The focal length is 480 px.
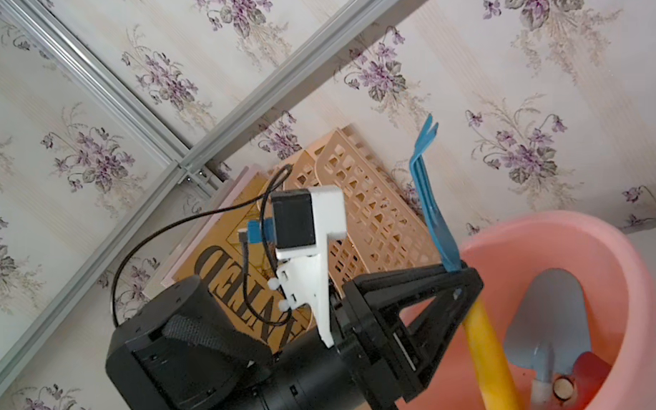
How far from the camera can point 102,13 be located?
0.759 metres

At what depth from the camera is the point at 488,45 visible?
21.22 inches

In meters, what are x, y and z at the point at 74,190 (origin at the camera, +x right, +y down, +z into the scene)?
(-0.414, -0.022, 0.788)

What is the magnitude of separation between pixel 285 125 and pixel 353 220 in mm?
194

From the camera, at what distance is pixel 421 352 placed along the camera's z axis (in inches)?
11.79

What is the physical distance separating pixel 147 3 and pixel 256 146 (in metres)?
0.259

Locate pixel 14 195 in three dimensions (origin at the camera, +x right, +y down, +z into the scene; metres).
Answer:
(-0.478, -0.013, 0.736)

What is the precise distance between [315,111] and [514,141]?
0.930 feet

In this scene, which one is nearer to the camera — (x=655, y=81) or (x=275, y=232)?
(x=275, y=232)

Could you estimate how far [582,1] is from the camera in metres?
0.467

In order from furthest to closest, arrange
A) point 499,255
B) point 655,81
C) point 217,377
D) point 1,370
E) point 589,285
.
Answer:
1. point 1,370
2. point 655,81
3. point 499,255
4. point 589,285
5. point 217,377

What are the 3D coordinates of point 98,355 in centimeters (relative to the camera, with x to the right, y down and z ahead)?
(-35.7, 21.8, 75.2)

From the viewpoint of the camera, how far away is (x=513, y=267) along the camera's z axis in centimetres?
42.7

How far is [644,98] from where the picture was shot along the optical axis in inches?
19.62

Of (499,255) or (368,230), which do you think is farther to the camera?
(368,230)

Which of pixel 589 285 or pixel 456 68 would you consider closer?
pixel 589 285

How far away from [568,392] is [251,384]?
0.261 m

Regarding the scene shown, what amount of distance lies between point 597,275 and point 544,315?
0.208 feet

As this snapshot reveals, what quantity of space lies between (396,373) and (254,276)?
48.4 cm

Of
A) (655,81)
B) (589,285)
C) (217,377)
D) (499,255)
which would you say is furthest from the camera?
(655,81)

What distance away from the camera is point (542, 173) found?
24.13 inches

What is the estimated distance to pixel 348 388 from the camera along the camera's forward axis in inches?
11.60

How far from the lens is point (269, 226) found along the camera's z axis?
0.303m
